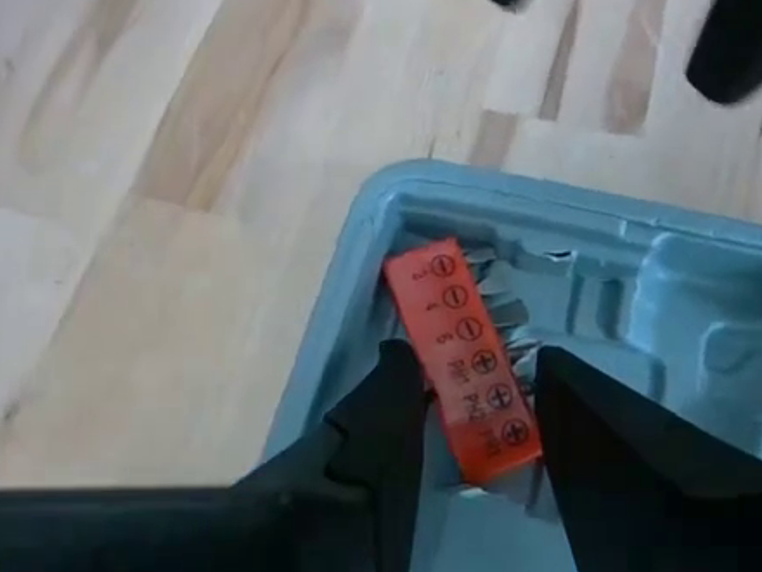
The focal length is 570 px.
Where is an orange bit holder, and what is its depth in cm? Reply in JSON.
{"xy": [459, 354], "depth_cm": 11.2}
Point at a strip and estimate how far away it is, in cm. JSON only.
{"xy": [485, 435], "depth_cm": 10.6}
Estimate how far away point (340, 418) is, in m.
0.073
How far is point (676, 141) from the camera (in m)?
0.146
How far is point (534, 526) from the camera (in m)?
0.115
